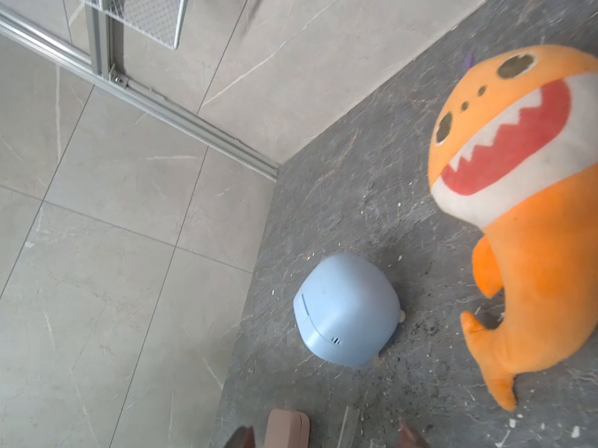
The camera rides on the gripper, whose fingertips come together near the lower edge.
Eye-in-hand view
how much left or right till im lined up with the orange shark plush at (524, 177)
No need to be exact. Answer: 115 millimeters to the right
vertical distance from gripper axis to the orange shark plush (tool frame)? No need to be exact. Answer: 51 millimeters up
How far away from the viewer does the orange shark plush sit? No need to be exact. Answer: 181 millimeters
